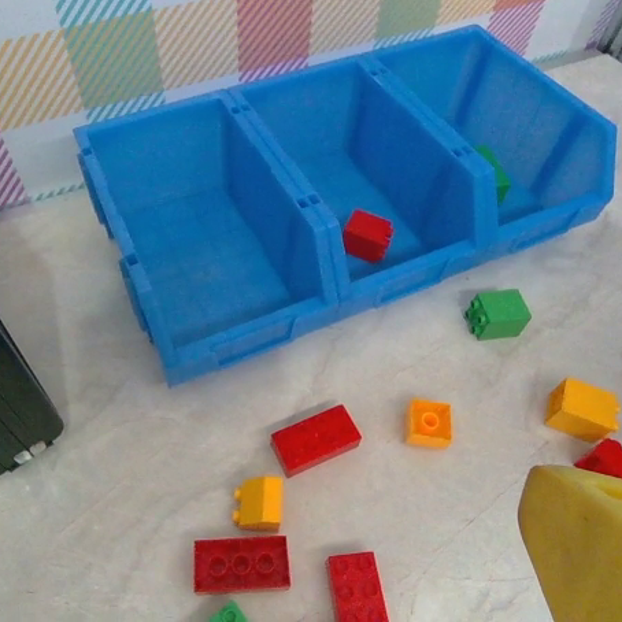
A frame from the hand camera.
Question: Would a block dropped immediately to the image-right of the yellow brick seen at x=584, y=410 crowd the space between the yellow brick seen at x=584, y=410 and the red lego seen at x=303, y=444?
A) no
B) yes
Answer: A

Question: Discarding the one that sits lower in the picture, which of the red lego seen at x=303, y=444 or the green brick seen at x=498, y=314 is kept?
A) the red lego
B) the green brick
Answer: B

Question: Rotating the picture 90 degrees counterclockwise, which would sit farther left, the red lego seen at x=303, y=444 or the green brick seen at x=498, y=314?
A) the green brick
B) the red lego
Answer: A

Question: If a divider were set up midway between the green brick seen at x=498, y=314 and the red lego seen at x=303, y=444, which compartment would the green brick seen at x=498, y=314 end up in, from the camera's view: left or right?
A) right
B) left
Answer: A

